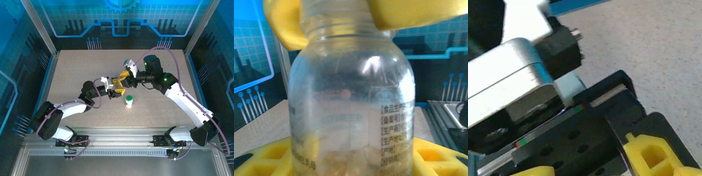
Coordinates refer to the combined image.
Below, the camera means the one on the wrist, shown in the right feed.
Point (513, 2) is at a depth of 0.13m.
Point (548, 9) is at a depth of 0.13m.
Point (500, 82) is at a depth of 0.11m.
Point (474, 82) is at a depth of 0.11m.
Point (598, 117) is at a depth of 0.16m.
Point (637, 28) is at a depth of 0.61m.
